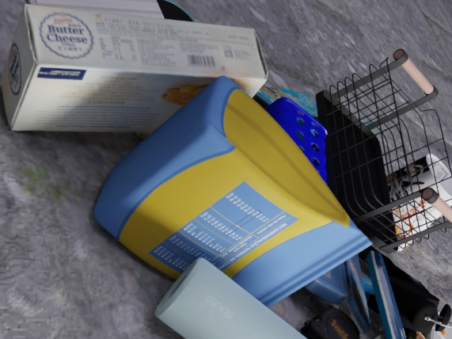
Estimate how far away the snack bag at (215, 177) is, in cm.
67.2
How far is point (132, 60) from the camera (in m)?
0.618
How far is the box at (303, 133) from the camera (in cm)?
108.3
